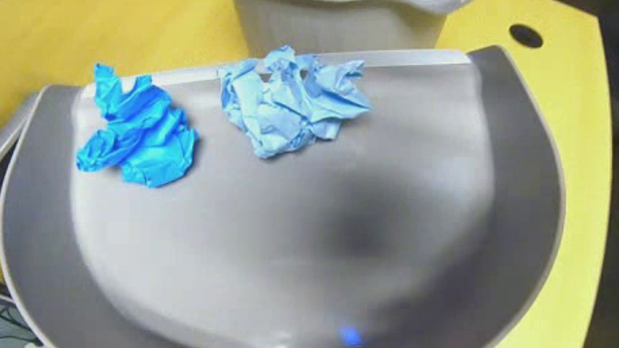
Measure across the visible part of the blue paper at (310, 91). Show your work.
True span ≈ 5.3 cm
Endpoints: (228, 117), (359, 77)
Apparent span = sqrt((359 - 228)^2 + (117 - 77)^2) = 137 px
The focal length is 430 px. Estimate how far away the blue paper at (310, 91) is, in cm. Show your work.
Depth = focal length * true span / apparent span = 430 * 5.3 / 137 = 16.6 cm
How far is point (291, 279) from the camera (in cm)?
14.5
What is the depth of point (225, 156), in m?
0.162
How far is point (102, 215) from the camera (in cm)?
16.0
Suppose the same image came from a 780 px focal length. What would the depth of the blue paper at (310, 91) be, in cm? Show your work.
Depth = focal length * true span / apparent span = 780 * 5.3 / 137 = 30.2 cm
